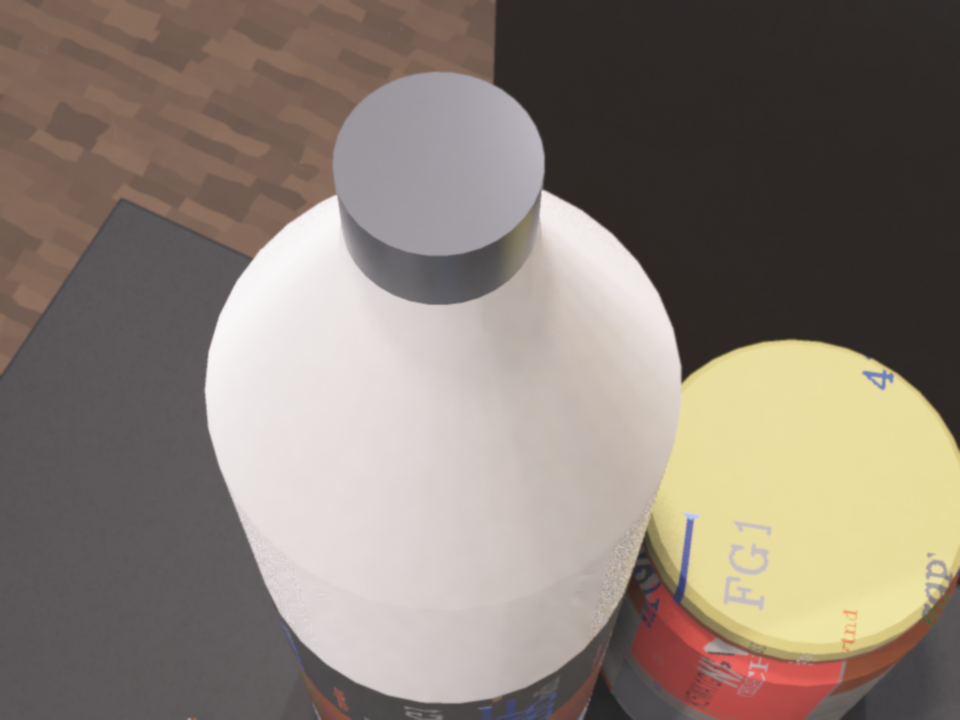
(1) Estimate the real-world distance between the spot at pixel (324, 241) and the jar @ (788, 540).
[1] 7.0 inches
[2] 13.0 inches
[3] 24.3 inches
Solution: [1]
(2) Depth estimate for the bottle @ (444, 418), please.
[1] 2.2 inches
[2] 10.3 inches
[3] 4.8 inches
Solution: [2]
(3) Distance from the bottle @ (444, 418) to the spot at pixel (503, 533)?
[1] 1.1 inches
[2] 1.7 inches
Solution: [1]
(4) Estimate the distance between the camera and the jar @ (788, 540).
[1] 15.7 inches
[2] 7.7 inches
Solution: [1]
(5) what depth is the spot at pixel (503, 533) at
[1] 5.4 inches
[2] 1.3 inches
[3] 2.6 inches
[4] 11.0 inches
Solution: [4]
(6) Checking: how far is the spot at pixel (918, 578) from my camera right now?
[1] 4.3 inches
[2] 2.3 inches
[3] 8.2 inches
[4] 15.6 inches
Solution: [4]
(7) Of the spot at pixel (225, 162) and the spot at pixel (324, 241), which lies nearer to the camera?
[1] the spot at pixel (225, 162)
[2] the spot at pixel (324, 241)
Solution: [2]
